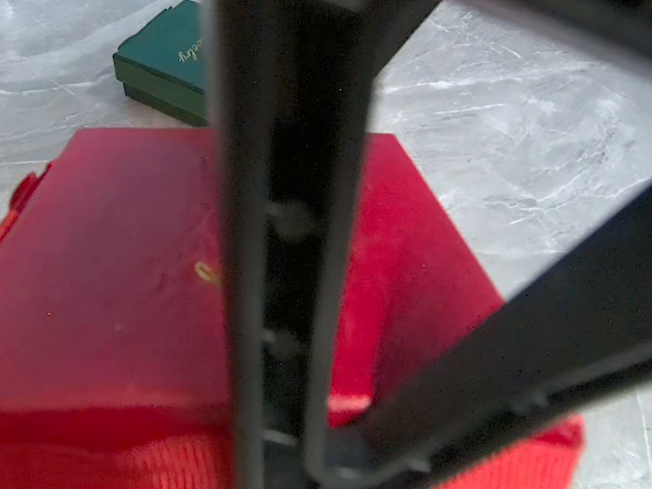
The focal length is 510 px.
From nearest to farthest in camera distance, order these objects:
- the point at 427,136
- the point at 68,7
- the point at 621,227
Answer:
the point at 621,227 < the point at 427,136 < the point at 68,7

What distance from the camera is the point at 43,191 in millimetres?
93

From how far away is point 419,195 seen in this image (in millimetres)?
109

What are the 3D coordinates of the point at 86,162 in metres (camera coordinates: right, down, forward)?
(-0.052, -0.017, 0.104)

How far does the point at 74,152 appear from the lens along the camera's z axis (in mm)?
107

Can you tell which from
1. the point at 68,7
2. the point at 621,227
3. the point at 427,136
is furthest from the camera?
the point at 68,7

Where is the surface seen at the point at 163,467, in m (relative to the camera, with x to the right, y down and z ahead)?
(-0.020, 0.025, 0.064)

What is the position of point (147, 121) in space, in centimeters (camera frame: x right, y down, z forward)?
(-12.5, -8.1, 33.6)

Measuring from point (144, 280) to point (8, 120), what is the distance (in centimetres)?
32.2

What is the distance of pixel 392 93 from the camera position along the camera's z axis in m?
0.386

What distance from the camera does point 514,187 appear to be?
0.343m

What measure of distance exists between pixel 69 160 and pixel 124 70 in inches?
10.03

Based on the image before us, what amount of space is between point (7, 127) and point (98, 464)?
33.2 cm

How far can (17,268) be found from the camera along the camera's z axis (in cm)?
7.5

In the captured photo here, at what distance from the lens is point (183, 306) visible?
73 mm

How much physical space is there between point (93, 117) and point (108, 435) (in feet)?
1.058

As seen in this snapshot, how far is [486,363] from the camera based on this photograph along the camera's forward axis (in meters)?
0.057

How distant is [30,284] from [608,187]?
357 mm

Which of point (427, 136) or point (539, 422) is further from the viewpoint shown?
point (427, 136)

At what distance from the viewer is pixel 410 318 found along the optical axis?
0.078m

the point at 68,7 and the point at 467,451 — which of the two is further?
the point at 68,7

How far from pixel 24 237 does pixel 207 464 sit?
0.048m
